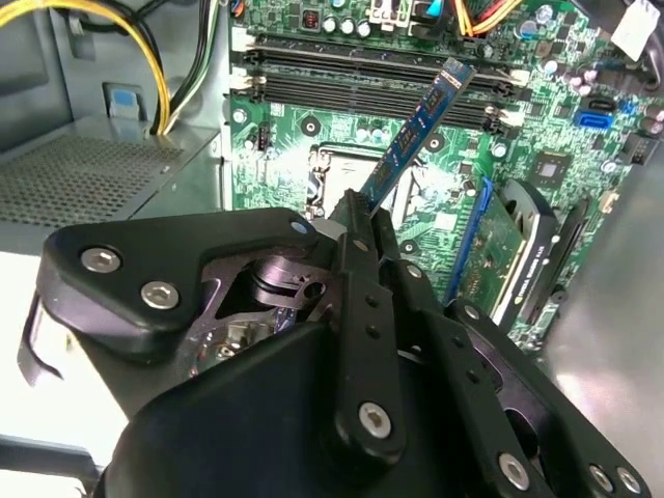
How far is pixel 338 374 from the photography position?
0.233 ft

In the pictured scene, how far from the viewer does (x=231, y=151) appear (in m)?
0.263

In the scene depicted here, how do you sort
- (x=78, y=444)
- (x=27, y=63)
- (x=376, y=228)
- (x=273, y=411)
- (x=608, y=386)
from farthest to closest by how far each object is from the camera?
(x=608, y=386) → (x=27, y=63) → (x=78, y=444) → (x=376, y=228) → (x=273, y=411)

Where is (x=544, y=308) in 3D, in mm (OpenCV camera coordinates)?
(160, 47, 306)

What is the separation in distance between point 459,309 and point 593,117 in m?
0.175

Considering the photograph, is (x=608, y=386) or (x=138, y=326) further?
(x=608, y=386)

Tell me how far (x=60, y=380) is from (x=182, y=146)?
0.182 m

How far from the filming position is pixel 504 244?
0.708 ft

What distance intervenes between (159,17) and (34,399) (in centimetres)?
20.9

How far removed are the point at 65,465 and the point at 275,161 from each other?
19.7 cm

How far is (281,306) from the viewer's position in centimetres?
11.6

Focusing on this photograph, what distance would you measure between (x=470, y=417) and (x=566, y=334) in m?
0.269

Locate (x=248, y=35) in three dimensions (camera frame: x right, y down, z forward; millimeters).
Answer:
(-42, -108, 210)

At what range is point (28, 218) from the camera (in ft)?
0.514

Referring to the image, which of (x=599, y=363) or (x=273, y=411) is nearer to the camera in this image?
(x=273, y=411)

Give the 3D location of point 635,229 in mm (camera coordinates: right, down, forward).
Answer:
(181, -9, 241)

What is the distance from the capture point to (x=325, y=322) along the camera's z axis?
0.095 metres

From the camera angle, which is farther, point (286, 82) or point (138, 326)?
point (286, 82)

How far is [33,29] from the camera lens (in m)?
0.228

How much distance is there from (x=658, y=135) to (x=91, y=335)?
0.280 m

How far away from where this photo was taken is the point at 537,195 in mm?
210

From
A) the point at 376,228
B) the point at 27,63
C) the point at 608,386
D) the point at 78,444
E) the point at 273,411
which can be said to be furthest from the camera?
the point at 608,386

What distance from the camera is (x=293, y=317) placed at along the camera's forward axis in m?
0.120
